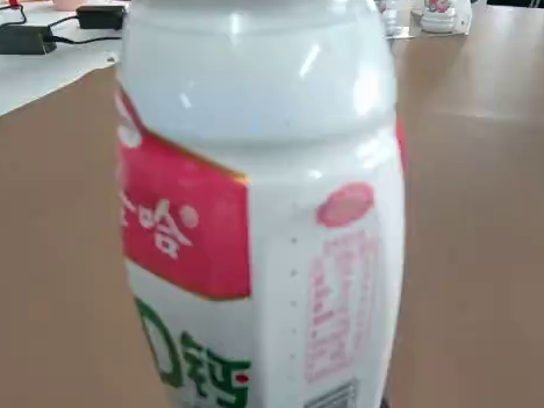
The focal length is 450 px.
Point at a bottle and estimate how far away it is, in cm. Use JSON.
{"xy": [259, 176], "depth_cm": 6.3}
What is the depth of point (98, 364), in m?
0.229
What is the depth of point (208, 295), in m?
0.073
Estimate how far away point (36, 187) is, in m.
0.366
